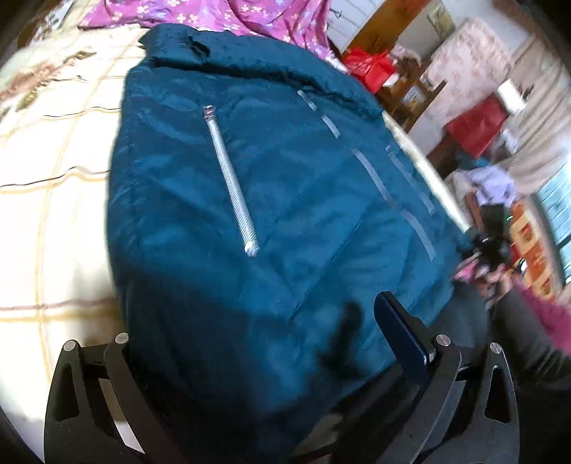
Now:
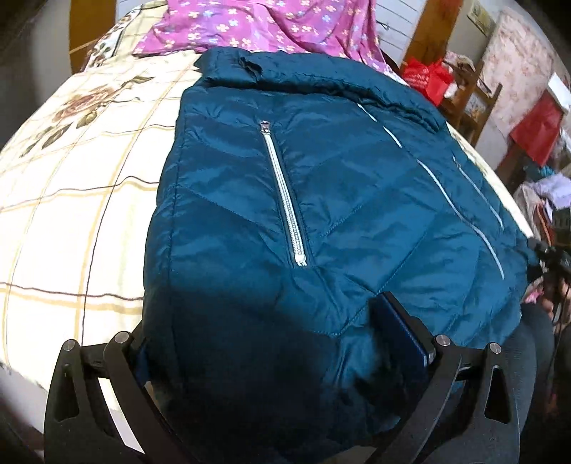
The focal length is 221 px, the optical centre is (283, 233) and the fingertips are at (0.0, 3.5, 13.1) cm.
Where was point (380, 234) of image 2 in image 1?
[321, 221]
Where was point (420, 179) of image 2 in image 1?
[356, 168]
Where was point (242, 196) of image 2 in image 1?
[194, 184]
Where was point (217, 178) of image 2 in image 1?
[169, 165]
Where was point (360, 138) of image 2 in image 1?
[300, 127]
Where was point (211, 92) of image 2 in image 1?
[156, 72]
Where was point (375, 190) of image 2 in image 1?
[314, 179]
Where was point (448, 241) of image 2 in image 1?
[381, 227]
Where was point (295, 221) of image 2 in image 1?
[243, 210]
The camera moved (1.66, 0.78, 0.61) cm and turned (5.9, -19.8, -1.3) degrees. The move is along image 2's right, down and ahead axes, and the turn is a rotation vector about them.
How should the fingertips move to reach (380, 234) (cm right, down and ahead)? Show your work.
Same point in image 1: (321, 221)
Lens distortion: too large to triangulate
Depth by eye ≈ 13.9 cm
Right of the camera ≈ 6.6 cm
Down from the camera ≈ 0.0 cm
From the fingertips = (right, down, depth) - fingertips = (6.6, 0.0, 13.9) - (0.0, 3.5, 13.1) = (6.6, -3.5, 0.8) cm
Between the fingers? no
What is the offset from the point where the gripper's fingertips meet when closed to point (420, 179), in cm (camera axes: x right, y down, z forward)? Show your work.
Same point in image 1: (356, 168)
Lens distortion: too large to triangulate
Depth by eye ≈ 19.0 cm
Right of the camera ≈ 14.2 cm
Down from the camera ≈ -5.6 cm
From the fingertips = (right, down, depth) - fingertips = (14.2, -5.6, 19.0) - (0.0, 3.5, 13.1) = (14.2, -9.1, 5.9) cm
Between the fingers? no
